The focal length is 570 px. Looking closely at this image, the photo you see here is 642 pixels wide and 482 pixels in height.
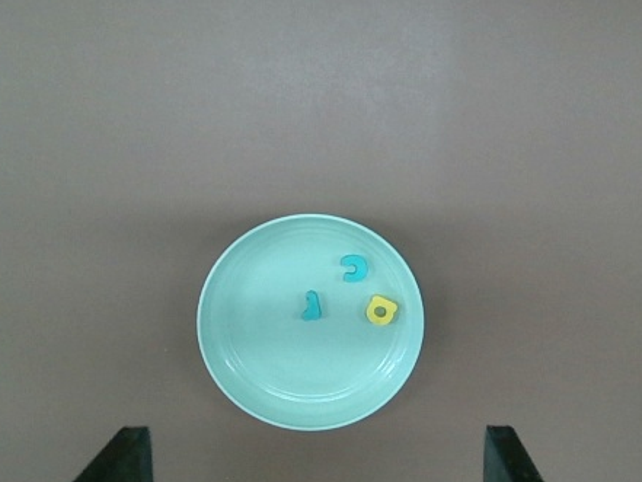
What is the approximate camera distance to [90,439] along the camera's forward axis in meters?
0.542

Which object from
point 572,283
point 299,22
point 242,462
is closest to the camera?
point 299,22

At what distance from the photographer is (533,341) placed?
52.3 centimetres

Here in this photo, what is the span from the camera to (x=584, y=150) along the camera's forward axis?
49.1 cm

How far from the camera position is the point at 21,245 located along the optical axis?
1.671ft

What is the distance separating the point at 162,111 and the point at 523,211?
330mm

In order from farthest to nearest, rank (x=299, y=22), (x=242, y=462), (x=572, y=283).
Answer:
(x=242, y=462)
(x=572, y=283)
(x=299, y=22)

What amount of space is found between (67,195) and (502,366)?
0.424m

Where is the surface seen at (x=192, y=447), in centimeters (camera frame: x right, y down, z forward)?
(-12.0, 19.5, 54.4)

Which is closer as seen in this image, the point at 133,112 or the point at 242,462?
the point at 133,112

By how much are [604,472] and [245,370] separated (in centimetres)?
37.0

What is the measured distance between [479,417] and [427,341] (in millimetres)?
94

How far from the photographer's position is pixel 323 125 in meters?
0.489

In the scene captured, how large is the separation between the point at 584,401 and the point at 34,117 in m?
0.565

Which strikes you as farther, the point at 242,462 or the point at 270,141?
the point at 242,462

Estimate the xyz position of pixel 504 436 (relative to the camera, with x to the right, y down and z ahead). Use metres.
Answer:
(0.046, 0.049, 0.139)

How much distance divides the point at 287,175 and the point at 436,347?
0.210 metres

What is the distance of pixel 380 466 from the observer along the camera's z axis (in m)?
0.547

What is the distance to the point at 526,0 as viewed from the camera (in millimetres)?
468

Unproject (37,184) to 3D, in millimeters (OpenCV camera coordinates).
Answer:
(-245, -49, 499)

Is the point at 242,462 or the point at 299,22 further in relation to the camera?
the point at 242,462

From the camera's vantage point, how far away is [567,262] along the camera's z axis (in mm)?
510

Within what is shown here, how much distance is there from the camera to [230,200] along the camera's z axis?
19.73 inches
